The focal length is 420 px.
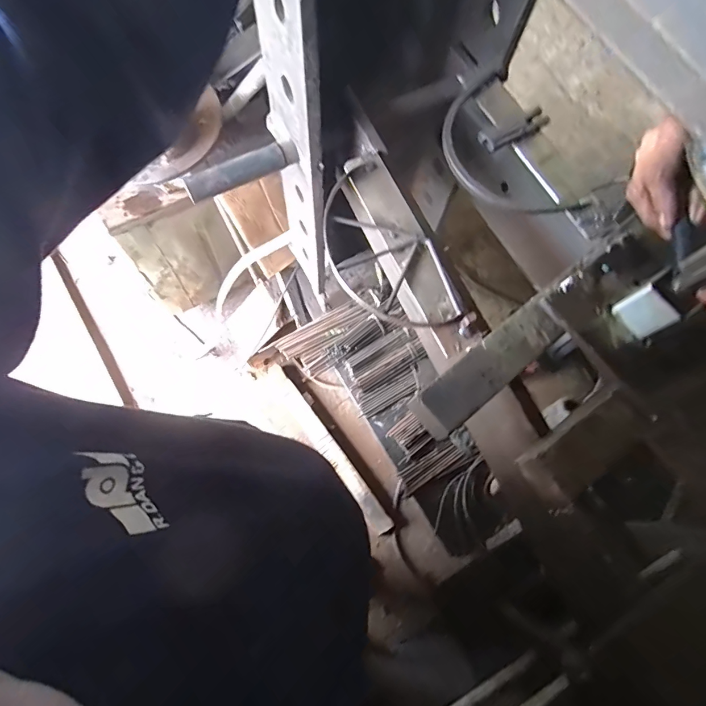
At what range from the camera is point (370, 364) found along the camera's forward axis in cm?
101.1

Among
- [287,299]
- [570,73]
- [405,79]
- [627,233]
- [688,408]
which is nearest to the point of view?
[627,233]

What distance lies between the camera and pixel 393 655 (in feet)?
3.601

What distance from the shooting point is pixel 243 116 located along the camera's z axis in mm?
817

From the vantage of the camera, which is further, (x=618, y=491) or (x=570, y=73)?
(x=570, y=73)

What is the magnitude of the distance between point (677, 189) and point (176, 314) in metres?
1.361

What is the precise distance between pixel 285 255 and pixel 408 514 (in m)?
0.876

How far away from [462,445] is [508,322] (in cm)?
60.3

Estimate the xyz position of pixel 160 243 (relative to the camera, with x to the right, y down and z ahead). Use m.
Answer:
(-0.507, -0.288, 1.111)

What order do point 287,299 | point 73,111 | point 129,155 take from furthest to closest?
1. point 287,299
2. point 129,155
3. point 73,111

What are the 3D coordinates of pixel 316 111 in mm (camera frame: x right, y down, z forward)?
(-43, -280, 490)

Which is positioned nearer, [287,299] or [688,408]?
[688,408]

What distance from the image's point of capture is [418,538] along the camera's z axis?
1.279 meters

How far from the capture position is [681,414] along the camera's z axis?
0.599m

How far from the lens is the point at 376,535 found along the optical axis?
4.139 feet

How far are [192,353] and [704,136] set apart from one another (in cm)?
142.5

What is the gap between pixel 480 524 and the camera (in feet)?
3.033

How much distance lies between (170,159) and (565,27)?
2.180 m

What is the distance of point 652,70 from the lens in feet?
0.764

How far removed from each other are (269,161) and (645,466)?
4.284 ft

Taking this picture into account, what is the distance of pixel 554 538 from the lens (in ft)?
3.457

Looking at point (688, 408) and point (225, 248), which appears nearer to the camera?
point (688, 408)

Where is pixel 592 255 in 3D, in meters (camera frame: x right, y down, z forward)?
(0.261, -0.106, 0.462)
